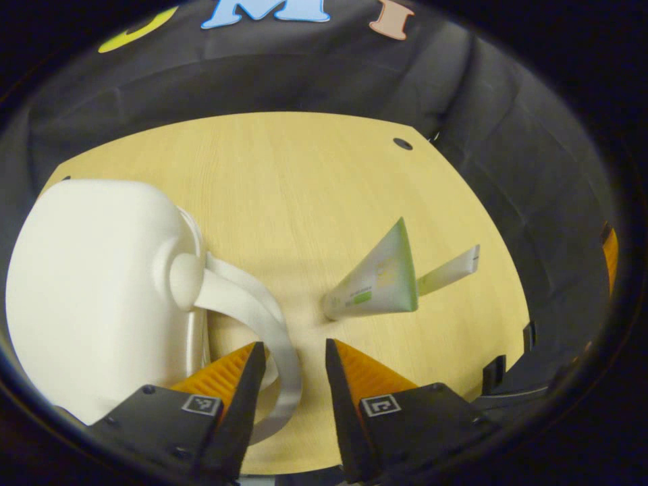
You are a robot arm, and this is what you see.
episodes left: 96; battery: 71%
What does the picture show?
A gripper with two fingers is over a light wooden table holding a large white container with a handle and two tubes, with dark fabric around it.
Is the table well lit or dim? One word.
Bright
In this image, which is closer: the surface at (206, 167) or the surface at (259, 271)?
the surface at (259, 271)
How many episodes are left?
There are 96 episodes left.
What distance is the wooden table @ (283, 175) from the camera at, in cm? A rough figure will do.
~35 cm
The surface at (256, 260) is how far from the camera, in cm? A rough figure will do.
~25 cm
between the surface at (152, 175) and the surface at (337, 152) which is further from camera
the surface at (337, 152)
